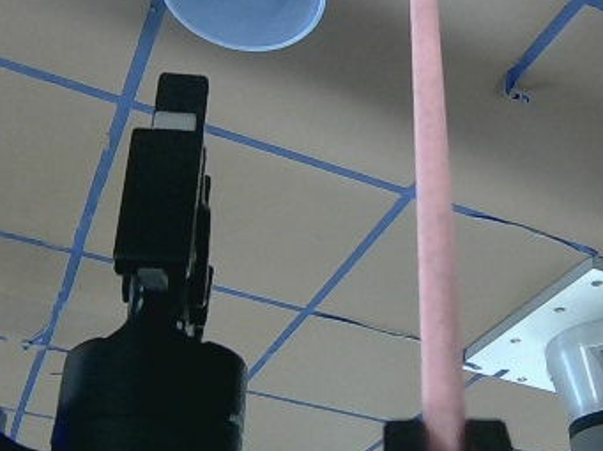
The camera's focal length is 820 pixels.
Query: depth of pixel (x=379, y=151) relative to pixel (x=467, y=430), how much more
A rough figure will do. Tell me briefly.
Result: Approximately 49 cm.
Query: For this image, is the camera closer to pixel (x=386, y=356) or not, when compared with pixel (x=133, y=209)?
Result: no
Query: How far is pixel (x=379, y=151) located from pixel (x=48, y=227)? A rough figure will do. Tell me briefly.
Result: Roughly 33 cm.
